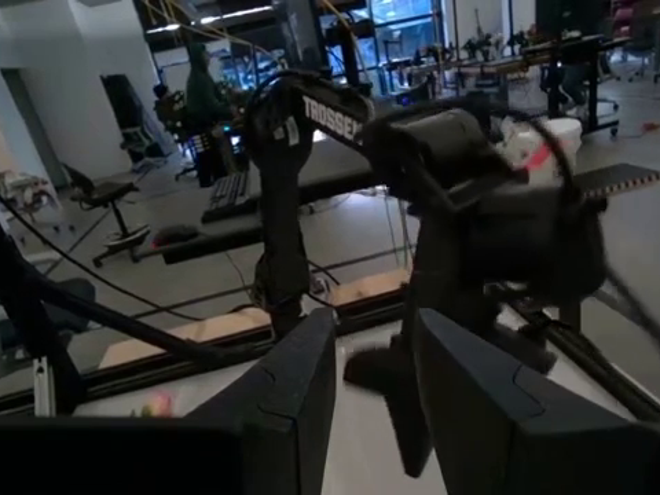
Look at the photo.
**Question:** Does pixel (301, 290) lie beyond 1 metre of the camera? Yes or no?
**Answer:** no

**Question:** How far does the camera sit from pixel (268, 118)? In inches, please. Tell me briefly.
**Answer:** Pixel (268, 118) has a depth from the camera of 18 inches.

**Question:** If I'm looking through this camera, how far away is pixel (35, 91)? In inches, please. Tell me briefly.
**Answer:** The z-distance from the camera to pixel (35, 91) is 204 inches.

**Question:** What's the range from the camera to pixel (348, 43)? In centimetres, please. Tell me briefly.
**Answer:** From the viewpoint of this photo, pixel (348, 43) is 138 centimetres away.

